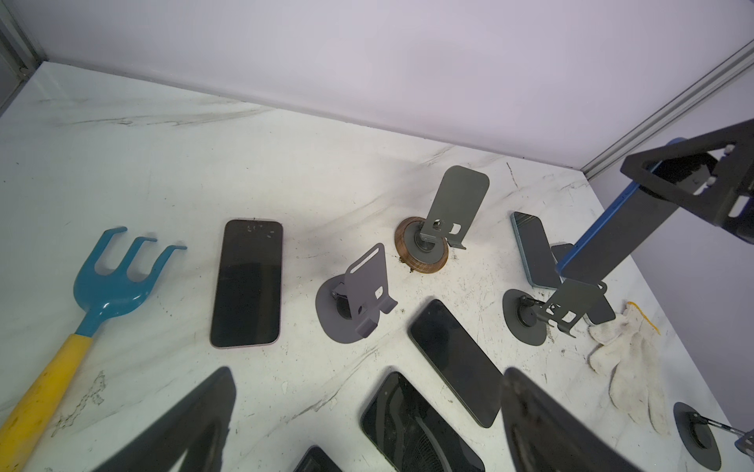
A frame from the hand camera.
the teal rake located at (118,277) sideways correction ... 256 millimeters to the left
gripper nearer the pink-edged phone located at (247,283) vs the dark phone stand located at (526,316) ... the pink-edged phone
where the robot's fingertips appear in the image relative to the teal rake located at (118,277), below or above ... below
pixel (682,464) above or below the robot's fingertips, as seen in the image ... below
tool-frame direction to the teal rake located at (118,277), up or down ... down
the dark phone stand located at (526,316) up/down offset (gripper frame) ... 217 millimeters down
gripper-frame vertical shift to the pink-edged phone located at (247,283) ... 106 millimeters down
